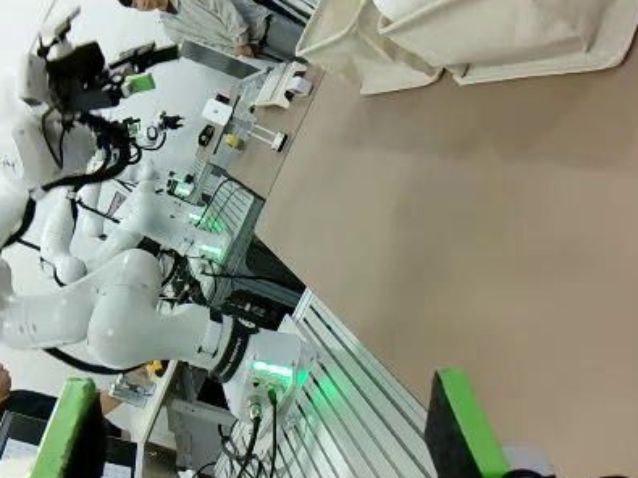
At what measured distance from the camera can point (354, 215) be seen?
2.633 feet

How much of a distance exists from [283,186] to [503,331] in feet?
2.635

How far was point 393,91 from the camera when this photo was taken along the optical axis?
859 millimetres

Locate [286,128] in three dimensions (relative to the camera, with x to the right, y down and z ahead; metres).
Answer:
(-0.119, -0.416, 2.173)

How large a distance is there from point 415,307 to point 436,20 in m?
0.275

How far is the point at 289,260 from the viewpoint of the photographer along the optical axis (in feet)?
3.175

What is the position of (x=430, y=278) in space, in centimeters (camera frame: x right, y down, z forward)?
(10.9, 3.8, 56.6)

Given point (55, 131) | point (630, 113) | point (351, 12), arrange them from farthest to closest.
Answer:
point (351, 12), point (55, 131), point (630, 113)

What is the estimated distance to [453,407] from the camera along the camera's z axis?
0.118 meters

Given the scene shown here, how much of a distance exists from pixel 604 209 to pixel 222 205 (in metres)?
2.416

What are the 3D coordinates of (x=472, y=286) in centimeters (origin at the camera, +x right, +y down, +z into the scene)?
(13.4, 4.1, 49.8)

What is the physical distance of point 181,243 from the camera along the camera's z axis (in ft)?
7.157

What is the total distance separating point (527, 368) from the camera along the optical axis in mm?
400

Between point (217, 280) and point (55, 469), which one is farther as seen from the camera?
point (217, 280)

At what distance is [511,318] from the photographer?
438 millimetres

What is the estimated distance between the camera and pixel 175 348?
3.313 feet

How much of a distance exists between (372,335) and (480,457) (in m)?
0.525

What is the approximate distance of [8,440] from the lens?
1.161m

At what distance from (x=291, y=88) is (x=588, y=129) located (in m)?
2.062

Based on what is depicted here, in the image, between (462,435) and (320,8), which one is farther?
(320,8)

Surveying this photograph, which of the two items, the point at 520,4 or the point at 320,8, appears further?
the point at 320,8

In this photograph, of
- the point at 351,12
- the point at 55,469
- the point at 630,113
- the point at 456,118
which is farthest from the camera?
the point at 351,12

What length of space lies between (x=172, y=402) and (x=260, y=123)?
1.286 m
